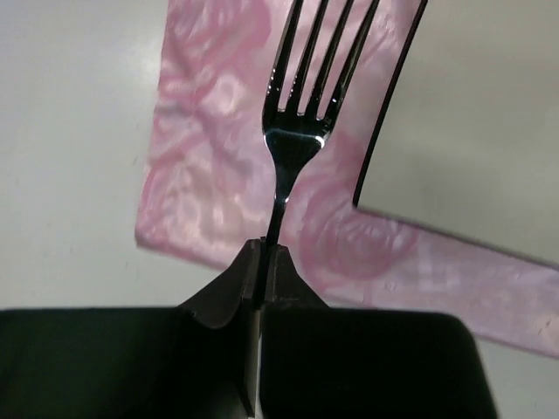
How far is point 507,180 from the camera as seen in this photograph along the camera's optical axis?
0.798ft

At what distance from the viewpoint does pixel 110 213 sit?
0.951ft

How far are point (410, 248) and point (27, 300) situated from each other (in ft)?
1.172

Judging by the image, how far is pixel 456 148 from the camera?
24.0 centimetres

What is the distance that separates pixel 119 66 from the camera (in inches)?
9.71

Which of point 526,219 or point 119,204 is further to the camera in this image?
point 119,204

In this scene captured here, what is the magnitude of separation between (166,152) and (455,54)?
0.700 ft

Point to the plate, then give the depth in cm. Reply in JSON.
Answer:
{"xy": [472, 131], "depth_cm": 23.6}

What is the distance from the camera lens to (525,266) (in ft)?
0.866

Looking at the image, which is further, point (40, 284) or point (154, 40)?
point (40, 284)

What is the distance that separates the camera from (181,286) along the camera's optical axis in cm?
31.0

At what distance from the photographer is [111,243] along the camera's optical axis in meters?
0.300

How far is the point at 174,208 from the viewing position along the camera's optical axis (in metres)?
0.272

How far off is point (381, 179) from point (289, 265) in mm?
157

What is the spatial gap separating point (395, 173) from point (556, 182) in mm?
113

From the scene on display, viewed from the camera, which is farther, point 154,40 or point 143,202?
point 143,202

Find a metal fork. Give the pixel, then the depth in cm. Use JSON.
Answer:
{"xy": [297, 131], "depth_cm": 13.8}

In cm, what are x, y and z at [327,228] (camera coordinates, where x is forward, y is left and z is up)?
(26.8, -3.8, -1.2)

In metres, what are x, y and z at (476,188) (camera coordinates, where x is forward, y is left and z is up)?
(0.247, -0.143, 0.017)
